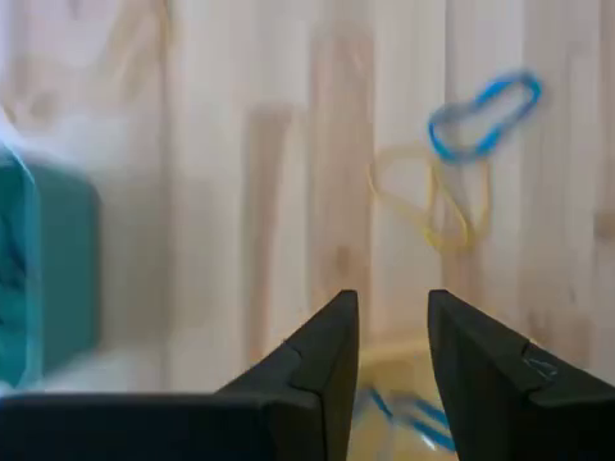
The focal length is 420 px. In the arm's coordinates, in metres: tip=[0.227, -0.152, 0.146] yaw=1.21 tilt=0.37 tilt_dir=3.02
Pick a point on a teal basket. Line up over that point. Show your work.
Teal basket: at (46, 269)
Going straight down, the gripper lands at: (395, 266)
Error right in the picture ≈ -0.202 m
Error up in the picture ≈ 0.001 m
Picture right, in the arm's axes = (cos(yaw), sin(yaw)) = (cos(1.21), sin(1.21)) = (0.353, 0.936)
Picture up, in the arm's axes = (-sin(yaw), cos(yaw)) = (-0.936, 0.353)
Move = error right × picture right + error up × picture up = -0.202 × (0.353, 0.936) + 0.001 × (-0.936, 0.353) = (-0.072, -0.189) m
Goal = tip + move = (0.227, -0.152) + (-0.072, -0.189) = (0.155, -0.341) m
Length of the move = √((-0.072)² + (-0.189)²) = 0.202 m
Lined up before moving (within 0.02 m)? 0.202 ≥ 0.02, so no
